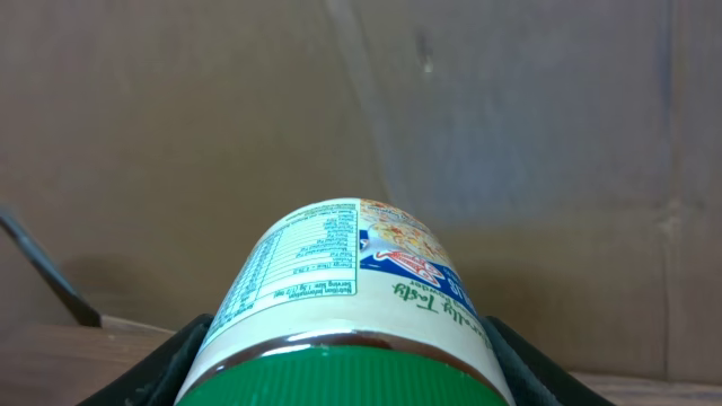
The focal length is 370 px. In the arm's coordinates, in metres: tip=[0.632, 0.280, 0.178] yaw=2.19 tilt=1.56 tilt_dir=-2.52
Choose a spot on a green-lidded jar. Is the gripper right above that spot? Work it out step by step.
Green-lidded jar: at (346, 327)
Going straight down, the gripper lands at: (357, 335)
Offset right in the picture: about 0.006 m (as if seen from straight overhead; perspective puts the point's pixel left of the landing spot)
Offset up in the picture: about -0.021 m (as if seen from straight overhead; perspective puts the point's pixel above the landing spot)
Picture right, in the arm's axes = (cos(yaw), sin(yaw)) = (cos(2.19), sin(2.19)) = (-0.580, 0.814)
Picture up, in the arm's axes = (-sin(yaw), cos(yaw)) = (-0.814, -0.580)
Move = offset right * picture right + offset up * picture up = 0.006 * (-0.580, 0.814) + (-0.021) * (-0.814, -0.580) = (0.014, 0.017) m
Target = tip + move = (0.632, 0.280) + (0.014, 0.017) = (0.646, 0.297) m
Length of the move = sqrt(0.014^2 + 0.017^2) = 0.022 m
Lined up (within 0.02 m)? 0.022 >= 0.02, so no
